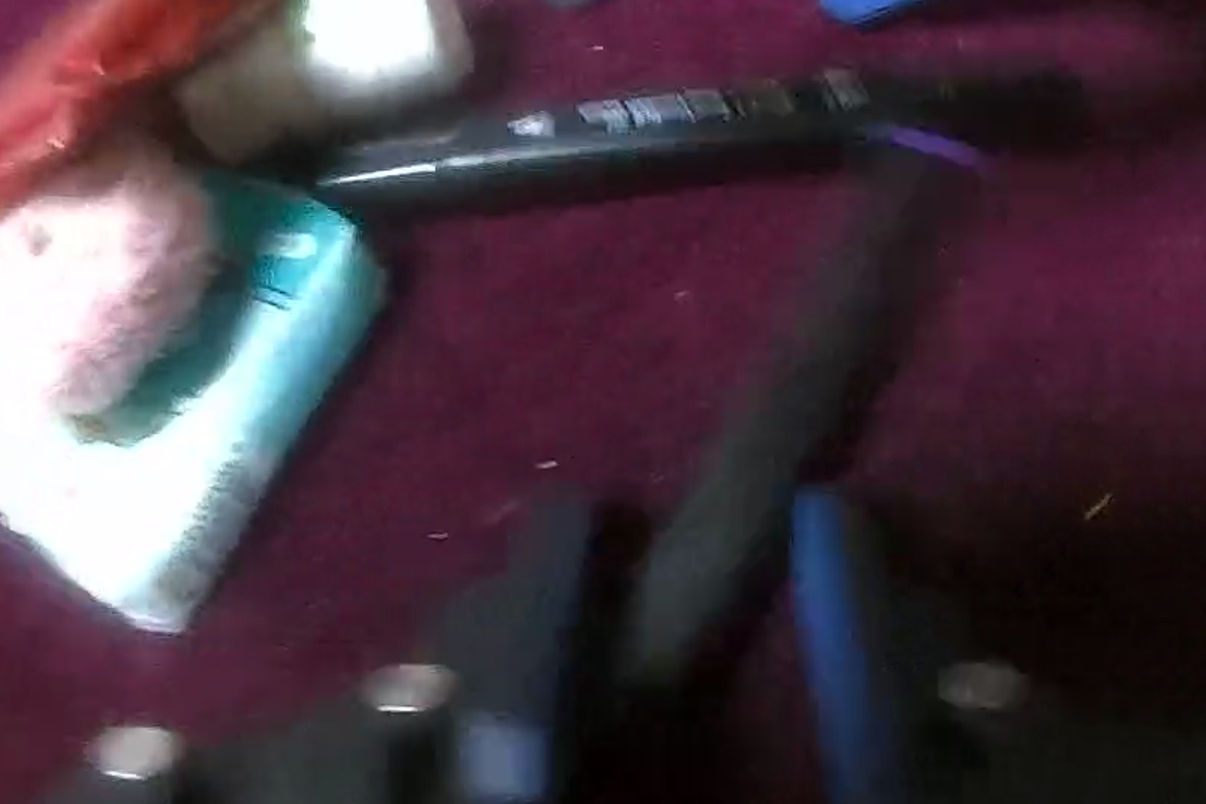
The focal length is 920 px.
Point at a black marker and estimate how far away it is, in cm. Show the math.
Position in the image: (718, 129)
Opposite edges: (688, 90), (698, 181)
Apparent size = √((698 - 688)² + (181 - 90)²) = 92 px
True size ≈ 1.7 cm
Distance from the camera = focal length × true size / apparent size = 920 × 1.7 / 92 = 17.0 cm
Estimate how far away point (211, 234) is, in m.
0.13
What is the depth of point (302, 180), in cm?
16.1
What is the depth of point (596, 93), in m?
0.18
